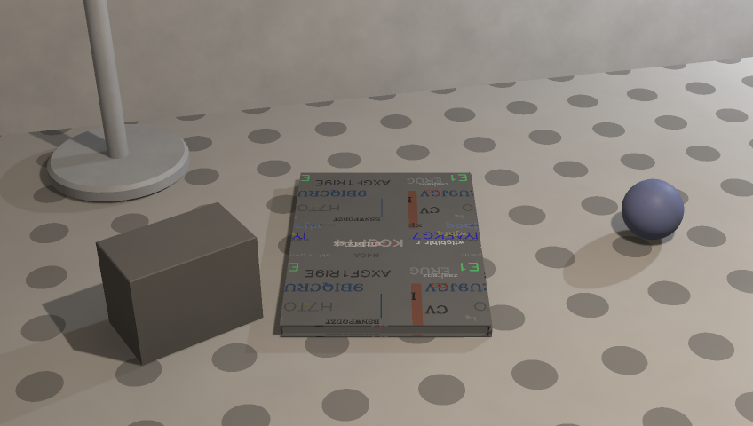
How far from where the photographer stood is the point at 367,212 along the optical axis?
0.768 m

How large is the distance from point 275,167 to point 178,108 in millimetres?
436

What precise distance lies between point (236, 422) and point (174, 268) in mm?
97

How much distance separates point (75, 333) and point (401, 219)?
239 millimetres

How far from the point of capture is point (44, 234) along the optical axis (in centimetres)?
76.3

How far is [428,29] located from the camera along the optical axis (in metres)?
1.266

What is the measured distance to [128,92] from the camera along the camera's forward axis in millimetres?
1222

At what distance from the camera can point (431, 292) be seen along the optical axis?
2.243ft

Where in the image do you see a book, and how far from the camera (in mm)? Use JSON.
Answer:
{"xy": [385, 257], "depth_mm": 718}

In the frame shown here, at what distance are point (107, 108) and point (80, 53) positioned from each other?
410mm

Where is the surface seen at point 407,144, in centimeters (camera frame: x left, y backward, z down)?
(-2.5, -87.9, -5.7)

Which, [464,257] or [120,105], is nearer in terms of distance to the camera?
[464,257]

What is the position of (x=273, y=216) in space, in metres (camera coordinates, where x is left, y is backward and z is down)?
(0.076, -0.783, 0.002)

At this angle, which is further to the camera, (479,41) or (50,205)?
(479,41)

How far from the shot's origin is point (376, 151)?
0.868 metres

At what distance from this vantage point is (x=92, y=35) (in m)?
0.777

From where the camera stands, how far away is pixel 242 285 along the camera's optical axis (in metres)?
0.655

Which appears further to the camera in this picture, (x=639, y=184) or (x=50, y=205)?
(x=50, y=205)
